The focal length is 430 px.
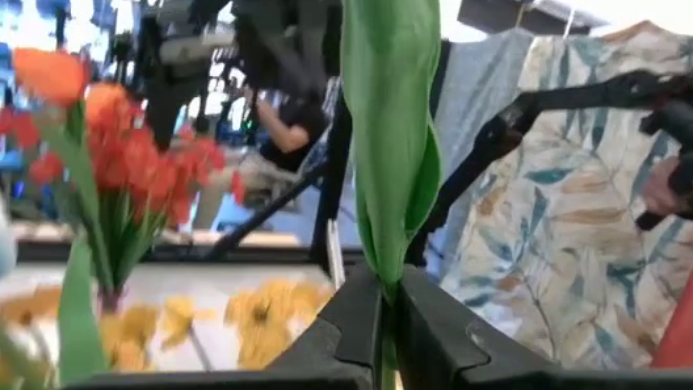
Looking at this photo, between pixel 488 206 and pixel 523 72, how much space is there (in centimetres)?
83.0

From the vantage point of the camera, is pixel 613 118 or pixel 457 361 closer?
pixel 457 361

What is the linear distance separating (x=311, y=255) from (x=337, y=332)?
87.4 centimetres

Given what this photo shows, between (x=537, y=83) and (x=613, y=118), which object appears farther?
(x=537, y=83)

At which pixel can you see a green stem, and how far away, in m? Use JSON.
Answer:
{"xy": [391, 128], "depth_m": 0.088}

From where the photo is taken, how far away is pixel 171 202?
0.400m

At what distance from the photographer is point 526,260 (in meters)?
2.451

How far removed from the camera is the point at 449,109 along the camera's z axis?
10.249ft

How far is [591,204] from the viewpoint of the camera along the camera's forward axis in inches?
83.59

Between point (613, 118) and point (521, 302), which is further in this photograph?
point (521, 302)

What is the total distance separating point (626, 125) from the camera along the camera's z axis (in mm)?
1982

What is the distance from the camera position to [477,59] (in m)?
2.870

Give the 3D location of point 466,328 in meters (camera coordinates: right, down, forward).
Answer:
(0.020, 0.022, 0.070)

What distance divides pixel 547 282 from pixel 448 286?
755 mm

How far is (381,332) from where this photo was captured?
7.7cm

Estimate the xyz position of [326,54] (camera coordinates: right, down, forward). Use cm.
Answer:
(-1.4, -9.3, 28.7)

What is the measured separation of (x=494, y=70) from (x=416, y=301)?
2.886 metres

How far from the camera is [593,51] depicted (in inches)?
83.52
